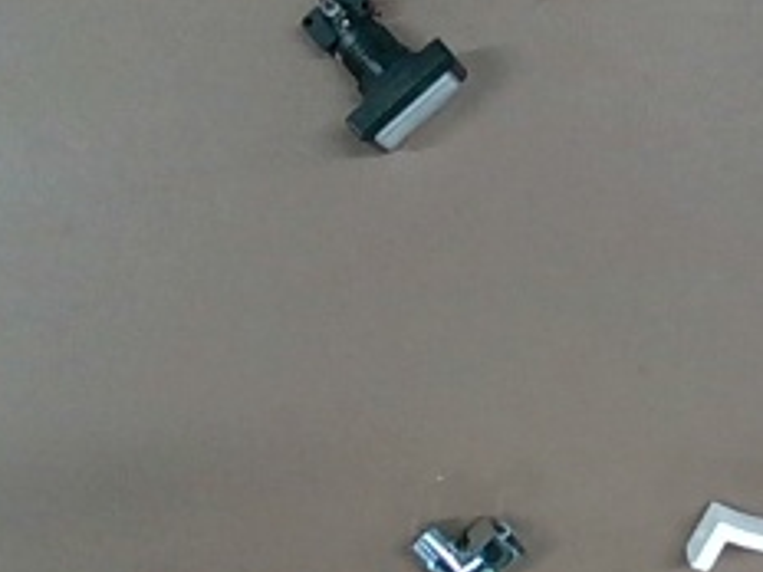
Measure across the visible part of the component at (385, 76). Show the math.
Actual span ≈ 6.3 cm
Endpoints: (316, 7), (425, 116)
Apparent span = √((425 − 316)² + (116 − 7)²) = 154 px
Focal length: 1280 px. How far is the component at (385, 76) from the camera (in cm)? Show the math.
Depth = focal length × actual span / apparent span = 1280 × 6.3 / 154 = 52.4 cm
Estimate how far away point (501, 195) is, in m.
0.539
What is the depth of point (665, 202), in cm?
53.9
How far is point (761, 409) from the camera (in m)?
0.554
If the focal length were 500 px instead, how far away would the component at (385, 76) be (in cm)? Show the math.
Depth = focal length × actual span / apparent span = 500 × 6.3 / 154 = 20.5 cm
